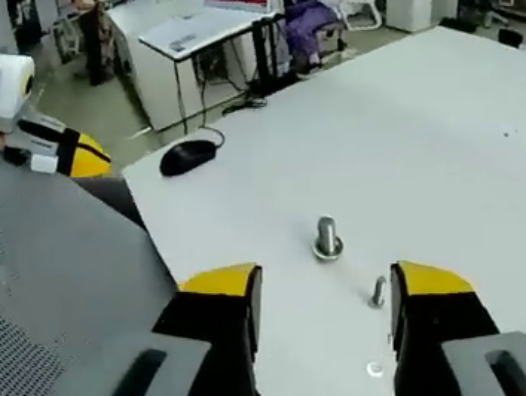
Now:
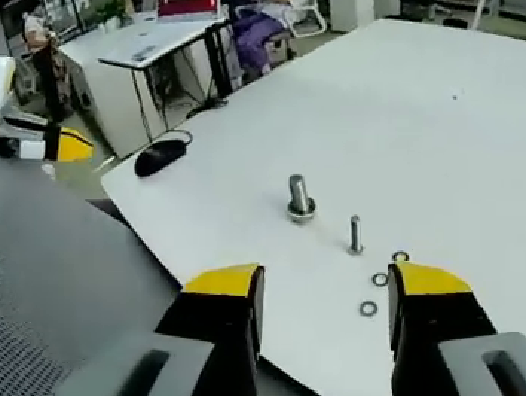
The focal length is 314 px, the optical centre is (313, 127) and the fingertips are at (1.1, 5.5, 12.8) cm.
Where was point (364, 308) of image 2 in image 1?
[374, 368]
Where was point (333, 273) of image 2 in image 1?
[350, 324]
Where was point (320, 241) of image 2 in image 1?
[341, 286]
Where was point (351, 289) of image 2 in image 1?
[366, 345]
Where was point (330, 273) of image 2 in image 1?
[347, 324]
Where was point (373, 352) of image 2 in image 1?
out of view
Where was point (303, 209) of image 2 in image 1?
[330, 249]
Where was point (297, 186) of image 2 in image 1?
[327, 228]
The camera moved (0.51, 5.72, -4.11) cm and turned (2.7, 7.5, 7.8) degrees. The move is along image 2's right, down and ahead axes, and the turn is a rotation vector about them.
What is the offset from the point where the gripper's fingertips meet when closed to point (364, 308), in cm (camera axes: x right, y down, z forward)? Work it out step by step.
Same point in image 1: (374, 368)
Lens distortion: too large to triangulate
Estimated depth: about 28.4 cm
Right of the camera: about 5.2 cm
Down from the camera: about 18.8 cm
Offset = (right, down, depth) - fingertips = (5.2, 18.8, 28.4) - (1.1, 5.5, 12.8) = (4.1, 13.3, 15.6) cm
Between the fingers? no
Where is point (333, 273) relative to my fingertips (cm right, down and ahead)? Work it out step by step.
Same point in image 1: (350, 324)
Lens distortion: too large to triangulate
Estimated depth: about 32.7 cm
Right of the camera: about 2.2 cm
Down from the camera: about 16.5 cm
Offset = (right, down, depth) - fingertips = (2.2, 16.5, 32.7) - (1.1, 5.5, 12.8) = (1.1, 11.0, 19.9) cm
Between the fingers? no
